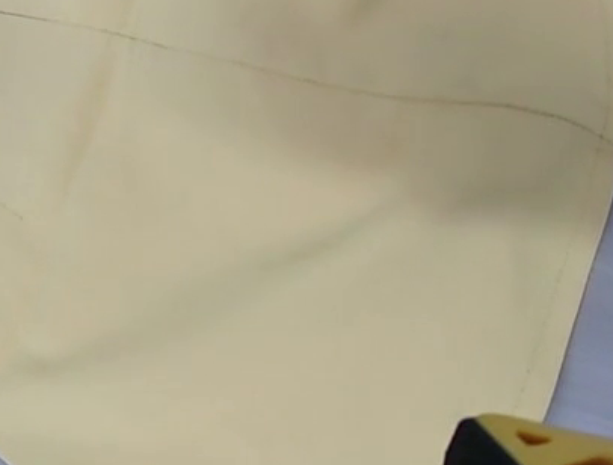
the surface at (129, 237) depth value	28.0 cm
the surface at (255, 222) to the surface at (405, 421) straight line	10.5 cm
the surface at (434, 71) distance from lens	25.9 cm
